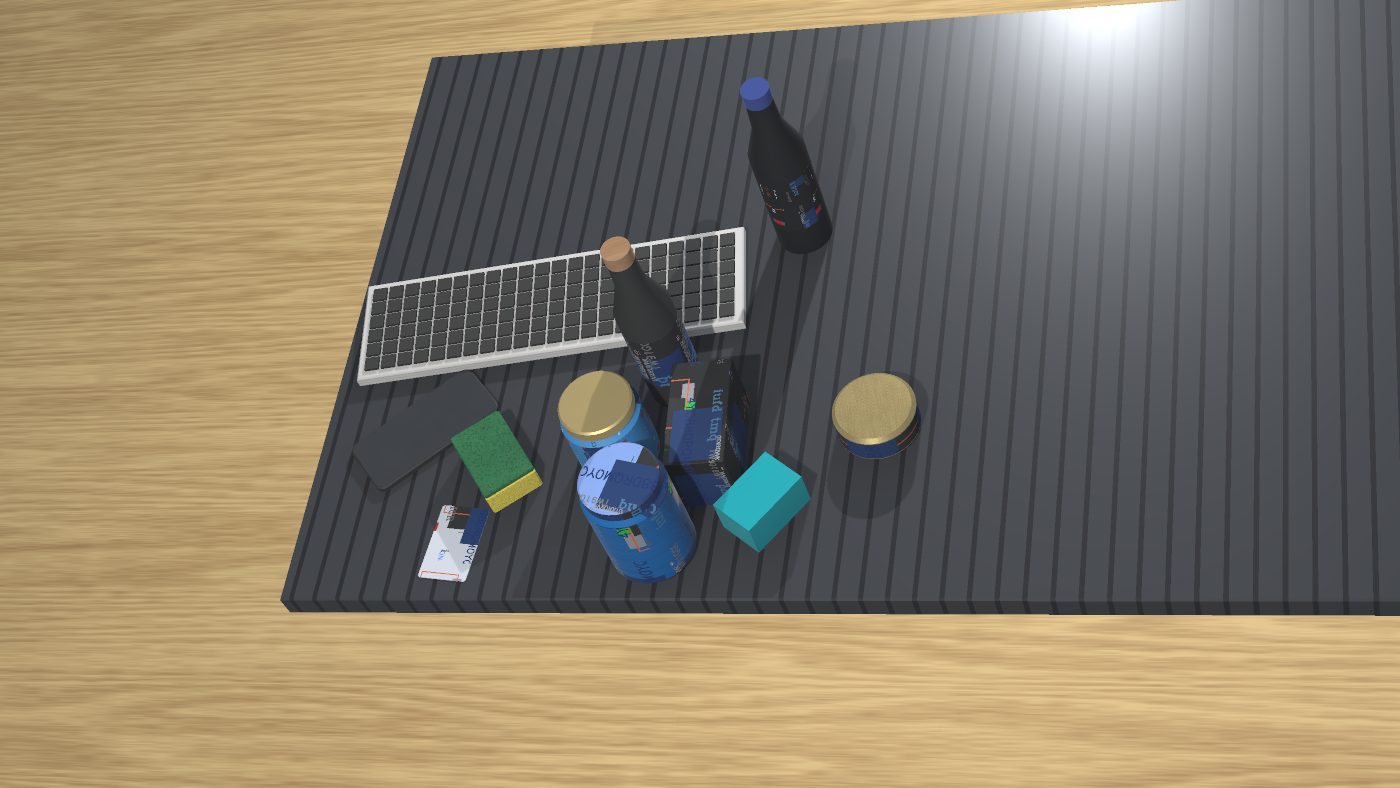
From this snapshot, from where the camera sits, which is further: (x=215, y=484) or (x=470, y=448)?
(x=215, y=484)

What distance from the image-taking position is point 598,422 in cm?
219.4

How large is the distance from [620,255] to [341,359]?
4.808 ft

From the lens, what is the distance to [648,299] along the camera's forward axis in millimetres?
2180

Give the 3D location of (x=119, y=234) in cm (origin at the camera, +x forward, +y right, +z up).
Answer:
(380.6, -99.2, 27.3)

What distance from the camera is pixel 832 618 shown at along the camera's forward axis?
301.5 centimetres

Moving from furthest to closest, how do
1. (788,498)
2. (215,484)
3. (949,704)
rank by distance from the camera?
(215,484) → (949,704) → (788,498)

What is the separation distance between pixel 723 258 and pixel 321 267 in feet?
4.638

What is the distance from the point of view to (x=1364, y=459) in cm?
206.3

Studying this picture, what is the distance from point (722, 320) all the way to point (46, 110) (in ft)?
7.006

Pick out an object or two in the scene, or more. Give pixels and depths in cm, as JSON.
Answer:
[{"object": "sponge", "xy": [496, 461], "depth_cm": 228.1}, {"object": "jar", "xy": [604, 415], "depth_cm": 219.7}]

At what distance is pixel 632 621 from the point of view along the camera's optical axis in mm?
3095

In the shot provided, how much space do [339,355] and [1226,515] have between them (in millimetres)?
1804

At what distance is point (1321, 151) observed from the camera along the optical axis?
227.6cm

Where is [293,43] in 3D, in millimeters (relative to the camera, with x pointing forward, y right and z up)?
(3969, -725, 625)

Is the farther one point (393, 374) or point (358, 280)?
point (358, 280)

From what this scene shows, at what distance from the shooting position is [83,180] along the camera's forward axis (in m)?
3.908

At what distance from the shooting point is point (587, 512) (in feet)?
6.944
